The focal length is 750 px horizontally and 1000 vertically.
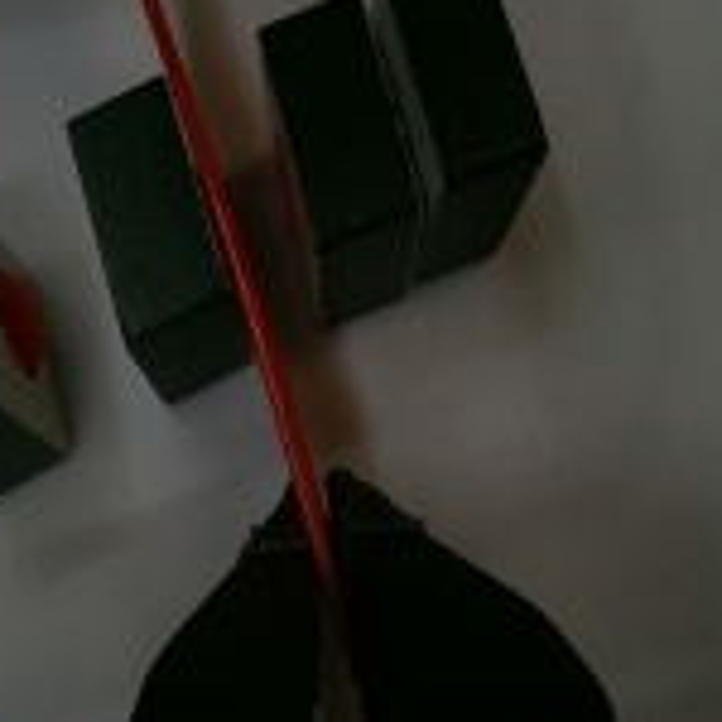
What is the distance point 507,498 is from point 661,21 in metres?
0.082

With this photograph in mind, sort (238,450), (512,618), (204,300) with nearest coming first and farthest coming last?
(512,618) < (204,300) < (238,450)

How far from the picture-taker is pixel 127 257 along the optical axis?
0.115 metres

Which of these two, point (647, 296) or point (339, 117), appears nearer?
point (339, 117)

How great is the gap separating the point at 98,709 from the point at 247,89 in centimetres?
9.9

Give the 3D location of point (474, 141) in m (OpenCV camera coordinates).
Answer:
(0.017, -0.026, 0.119)

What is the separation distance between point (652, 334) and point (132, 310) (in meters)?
0.099

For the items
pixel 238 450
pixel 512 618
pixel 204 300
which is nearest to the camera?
pixel 512 618

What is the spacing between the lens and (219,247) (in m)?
0.118

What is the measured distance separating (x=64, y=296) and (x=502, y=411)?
0.090 m

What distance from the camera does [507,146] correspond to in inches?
4.69

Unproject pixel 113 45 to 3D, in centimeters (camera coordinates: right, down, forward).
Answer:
(-5.3, -5.1, 15.9)

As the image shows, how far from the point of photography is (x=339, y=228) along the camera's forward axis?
0.388 feet

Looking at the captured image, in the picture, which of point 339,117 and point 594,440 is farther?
point 594,440

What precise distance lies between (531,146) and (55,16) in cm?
10.6

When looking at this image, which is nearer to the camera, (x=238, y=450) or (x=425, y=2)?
(x=425, y=2)

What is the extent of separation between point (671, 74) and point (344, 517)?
10.0 cm

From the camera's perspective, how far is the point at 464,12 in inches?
4.85

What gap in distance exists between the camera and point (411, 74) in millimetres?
121

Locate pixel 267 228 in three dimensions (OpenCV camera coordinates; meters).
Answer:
(-0.019, -0.020, 0.153)

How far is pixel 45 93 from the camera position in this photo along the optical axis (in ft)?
0.513

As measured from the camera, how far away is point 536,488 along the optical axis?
0.144 metres

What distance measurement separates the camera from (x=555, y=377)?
0.486 feet
